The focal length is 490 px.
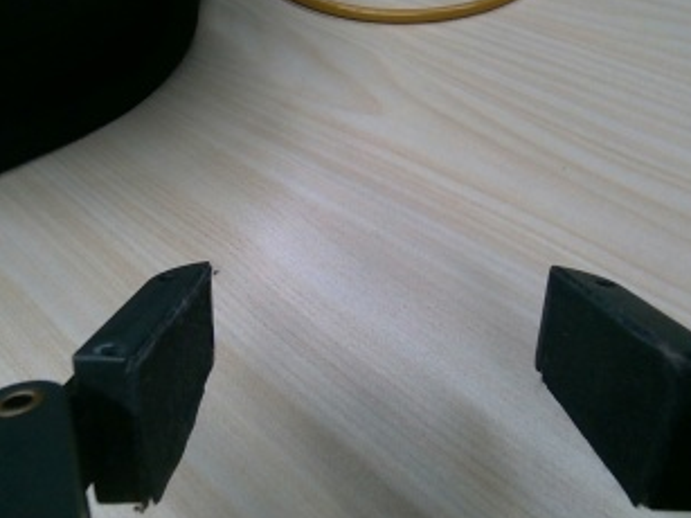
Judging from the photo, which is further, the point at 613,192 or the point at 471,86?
the point at 471,86

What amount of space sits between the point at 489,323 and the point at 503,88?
0.333 ft

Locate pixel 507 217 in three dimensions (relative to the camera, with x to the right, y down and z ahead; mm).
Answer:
(52, -13, 159)

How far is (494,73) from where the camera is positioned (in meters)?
0.20

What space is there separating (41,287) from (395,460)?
0.387 feet

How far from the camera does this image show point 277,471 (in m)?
0.12

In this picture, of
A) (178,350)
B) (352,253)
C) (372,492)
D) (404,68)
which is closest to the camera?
(178,350)

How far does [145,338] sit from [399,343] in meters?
0.08

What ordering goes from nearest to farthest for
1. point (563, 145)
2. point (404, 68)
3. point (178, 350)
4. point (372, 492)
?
point (178, 350), point (372, 492), point (563, 145), point (404, 68)

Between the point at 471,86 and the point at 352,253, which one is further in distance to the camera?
the point at 471,86

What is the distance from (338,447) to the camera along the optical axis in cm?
12.2

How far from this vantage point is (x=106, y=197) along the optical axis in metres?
0.17

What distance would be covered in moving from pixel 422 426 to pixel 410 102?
0.398 ft

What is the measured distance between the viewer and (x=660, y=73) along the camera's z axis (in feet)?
0.64

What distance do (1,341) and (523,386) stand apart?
5.83 inches

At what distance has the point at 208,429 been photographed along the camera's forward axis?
125 mm

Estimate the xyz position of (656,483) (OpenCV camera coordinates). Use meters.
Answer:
(0.043, 0.031, 0.070)

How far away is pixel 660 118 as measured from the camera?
0.18m

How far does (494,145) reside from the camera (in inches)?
6.93

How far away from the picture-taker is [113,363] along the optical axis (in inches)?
2.44

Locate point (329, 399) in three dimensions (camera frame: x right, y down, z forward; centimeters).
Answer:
(-0.4, 3.7, 12.8)

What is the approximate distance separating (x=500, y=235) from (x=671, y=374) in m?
0.09

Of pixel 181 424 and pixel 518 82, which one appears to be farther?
pixel 518 82
